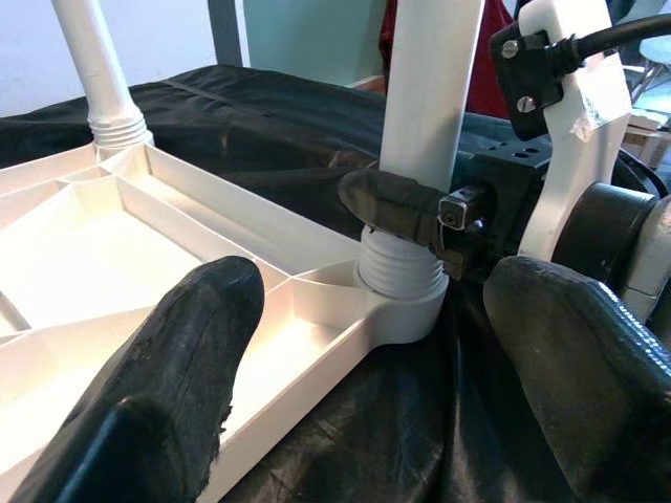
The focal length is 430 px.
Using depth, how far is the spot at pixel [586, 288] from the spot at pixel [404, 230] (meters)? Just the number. 0.116
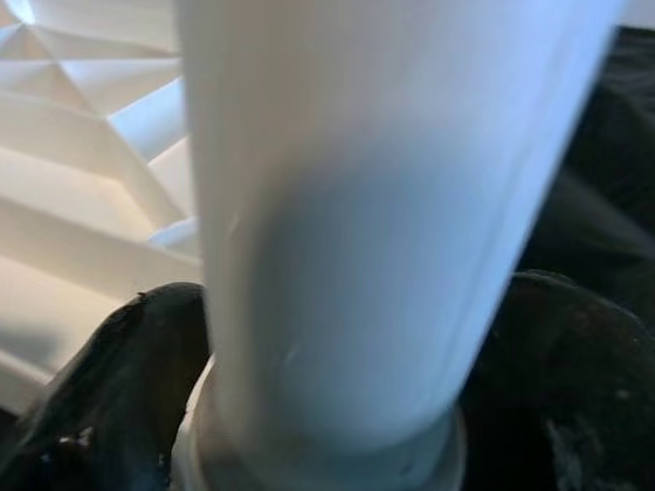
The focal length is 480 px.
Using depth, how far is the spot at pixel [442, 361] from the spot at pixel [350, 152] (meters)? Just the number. 0.028
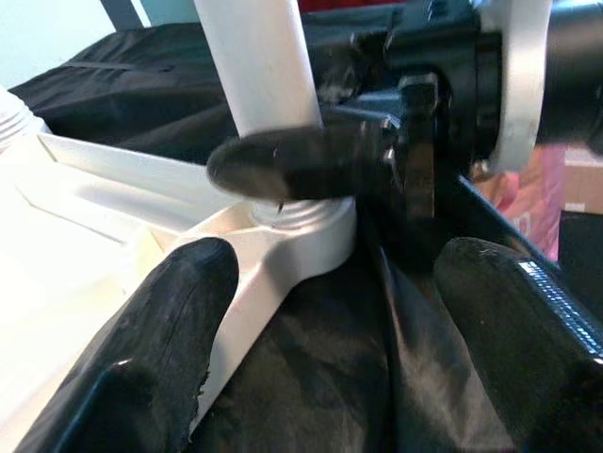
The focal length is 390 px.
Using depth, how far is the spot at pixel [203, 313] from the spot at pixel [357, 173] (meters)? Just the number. 0.073
